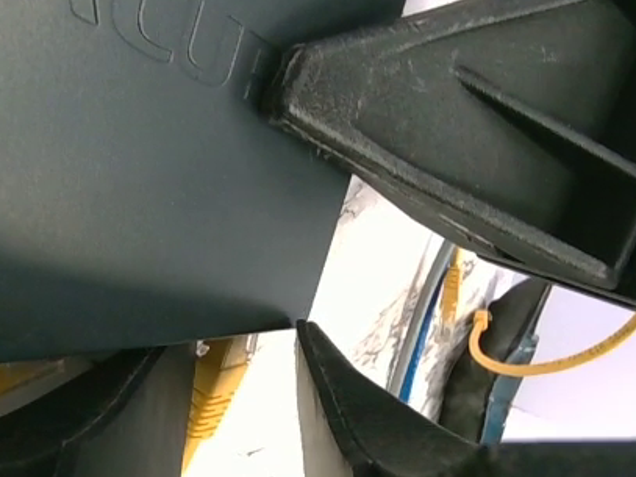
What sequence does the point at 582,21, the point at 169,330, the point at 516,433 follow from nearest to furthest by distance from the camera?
1. the point at 169,330
2. the point at 582,21
3. the point at 516,433

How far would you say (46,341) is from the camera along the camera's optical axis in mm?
81

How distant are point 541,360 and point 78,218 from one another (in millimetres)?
666

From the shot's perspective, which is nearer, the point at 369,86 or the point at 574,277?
the point at 369,86

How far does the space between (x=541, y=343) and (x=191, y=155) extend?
0.64m

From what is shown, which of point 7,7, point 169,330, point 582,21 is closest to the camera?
point 7,7

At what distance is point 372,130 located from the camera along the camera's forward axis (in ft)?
0.37

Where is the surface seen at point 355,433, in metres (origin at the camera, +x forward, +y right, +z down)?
(0.079, 0.005, 0.025)

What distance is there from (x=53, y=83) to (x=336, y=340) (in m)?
0.19

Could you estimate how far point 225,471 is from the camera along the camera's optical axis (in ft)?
0.64

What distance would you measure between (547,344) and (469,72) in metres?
0.61

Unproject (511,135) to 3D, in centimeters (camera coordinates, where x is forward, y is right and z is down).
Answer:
(12.9, 3.9, -2.1)

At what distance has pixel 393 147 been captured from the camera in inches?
4.52

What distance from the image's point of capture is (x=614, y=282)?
132 mm

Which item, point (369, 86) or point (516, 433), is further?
point (516, 433)

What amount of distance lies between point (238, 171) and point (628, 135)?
0.287ft

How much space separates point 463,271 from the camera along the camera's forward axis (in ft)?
1.36

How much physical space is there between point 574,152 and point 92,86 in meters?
0.10

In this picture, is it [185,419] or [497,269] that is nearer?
[185,419]

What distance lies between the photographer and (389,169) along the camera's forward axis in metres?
0.11

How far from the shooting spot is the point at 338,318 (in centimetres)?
24.2

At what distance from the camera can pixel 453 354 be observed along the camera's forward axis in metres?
0.47

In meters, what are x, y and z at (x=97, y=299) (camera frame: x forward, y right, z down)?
(0.088, -0.033, 0.009)
